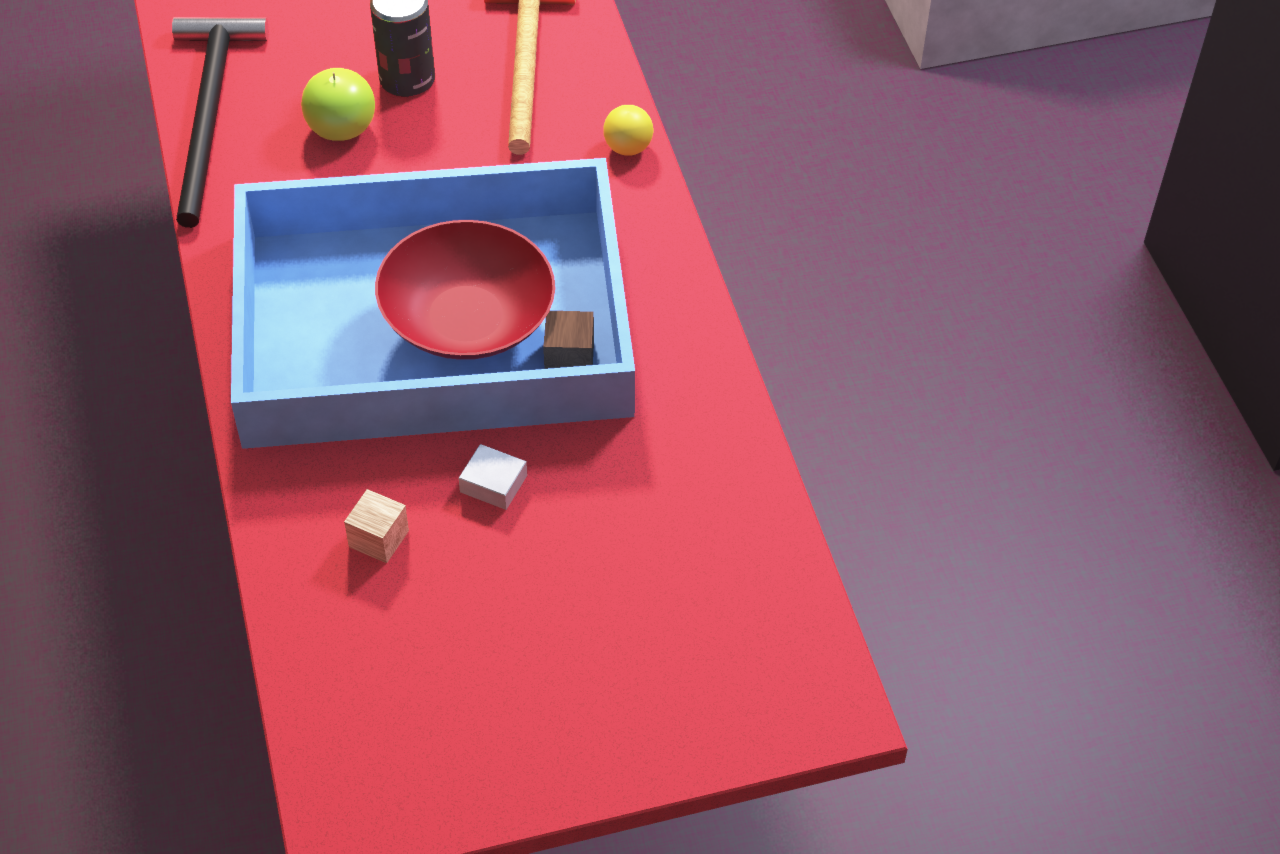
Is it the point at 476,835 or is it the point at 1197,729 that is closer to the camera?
the point at 476,835

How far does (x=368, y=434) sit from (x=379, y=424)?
20 millimetres

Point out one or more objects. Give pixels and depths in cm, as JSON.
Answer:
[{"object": "hammer", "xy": [208, 98], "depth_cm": 233.7}, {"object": "can", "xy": [403, 46], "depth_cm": 231.0}]

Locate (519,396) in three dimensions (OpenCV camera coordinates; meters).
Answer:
(-0.121, -0.031, 2.045)

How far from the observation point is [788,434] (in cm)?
301.6

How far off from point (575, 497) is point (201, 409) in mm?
1170

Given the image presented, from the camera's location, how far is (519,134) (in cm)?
230.5

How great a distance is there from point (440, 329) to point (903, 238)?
4.303 feet

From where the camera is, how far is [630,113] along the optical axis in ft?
7.489

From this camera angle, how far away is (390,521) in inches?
77.06

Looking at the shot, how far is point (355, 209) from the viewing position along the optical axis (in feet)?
7.279

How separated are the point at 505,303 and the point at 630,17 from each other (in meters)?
1.546

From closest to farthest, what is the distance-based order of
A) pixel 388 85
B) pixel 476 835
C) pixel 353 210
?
1. pixel 476 835
2. pixel 353 210
3. pixel 388 85

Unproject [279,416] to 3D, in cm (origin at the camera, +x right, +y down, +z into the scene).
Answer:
(-35.9, -1.0, 202.8)

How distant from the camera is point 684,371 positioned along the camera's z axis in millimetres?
2129

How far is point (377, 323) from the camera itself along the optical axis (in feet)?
7.093

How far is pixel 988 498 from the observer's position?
2.948 meters

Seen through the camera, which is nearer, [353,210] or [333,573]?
[333,573]
